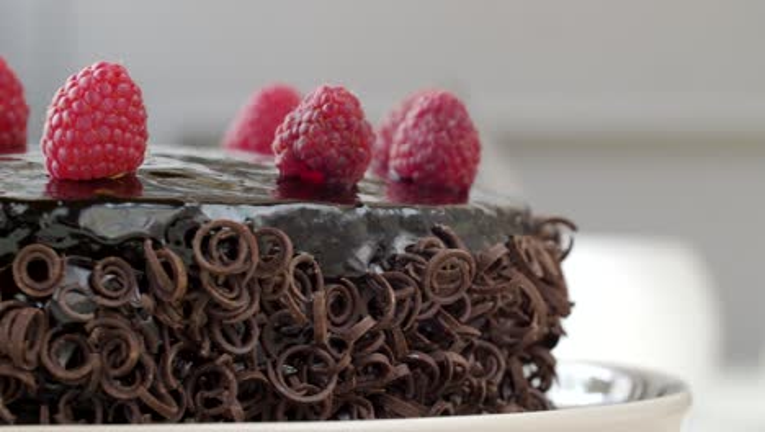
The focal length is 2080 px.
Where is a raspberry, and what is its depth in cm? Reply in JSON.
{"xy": [95, 125], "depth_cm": 39.4}
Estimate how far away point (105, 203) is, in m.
0.373
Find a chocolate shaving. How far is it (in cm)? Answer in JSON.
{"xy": [38, 270], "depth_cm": 36.9}
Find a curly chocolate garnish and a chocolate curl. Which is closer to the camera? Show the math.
Curly chocolate garnish: pixel (304, 375), depth ≈ 38.7 cm
Chocolate curl: pixel (541, 272), depth ≈ 44.4 cm
Compare the depths: 38.7 < 44.4
Closer: curly chocolate garnish
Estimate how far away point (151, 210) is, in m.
0.376
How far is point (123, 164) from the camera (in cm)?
39.3
